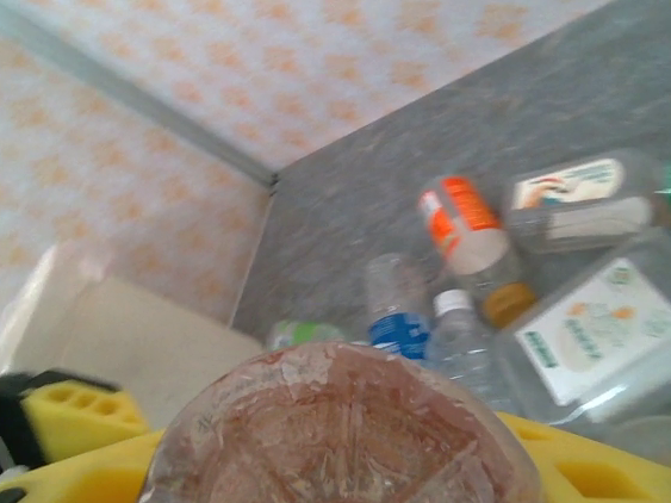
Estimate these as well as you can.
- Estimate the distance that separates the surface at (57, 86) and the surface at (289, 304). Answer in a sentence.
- A straight line from the surface at (57, 86) to the surface at (289, 304) would be 52.6 centimetres long.
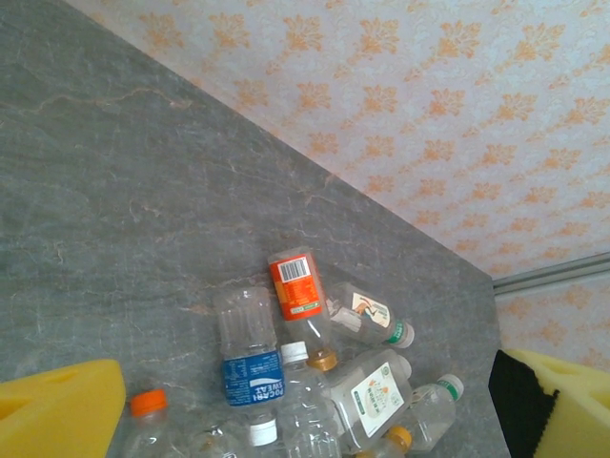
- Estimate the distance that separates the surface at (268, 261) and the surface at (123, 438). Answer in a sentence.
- A straight line from the surface at (268, 261) to the surface at (123, 438) would be 24.6 centimetres long.
